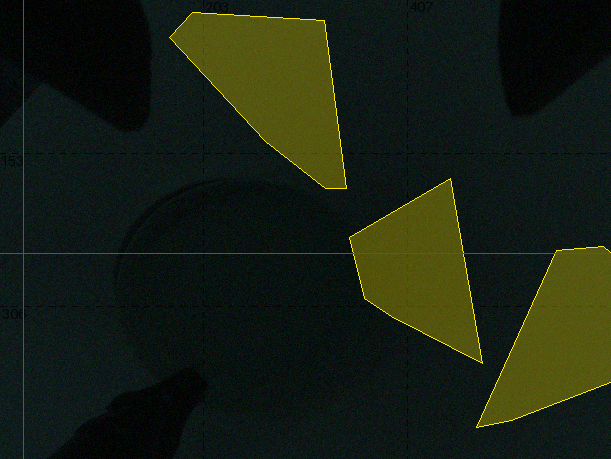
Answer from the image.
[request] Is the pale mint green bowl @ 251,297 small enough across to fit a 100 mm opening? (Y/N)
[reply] N
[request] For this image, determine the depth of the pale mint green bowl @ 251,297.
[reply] Roughly 458 mm.
